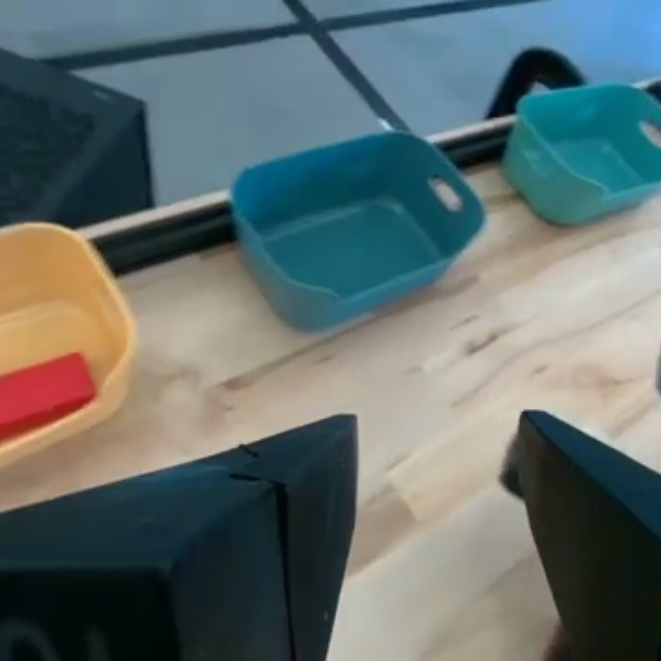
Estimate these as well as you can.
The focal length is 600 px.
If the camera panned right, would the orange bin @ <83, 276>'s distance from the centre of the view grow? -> yes
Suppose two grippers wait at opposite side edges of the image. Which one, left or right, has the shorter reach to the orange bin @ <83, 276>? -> left
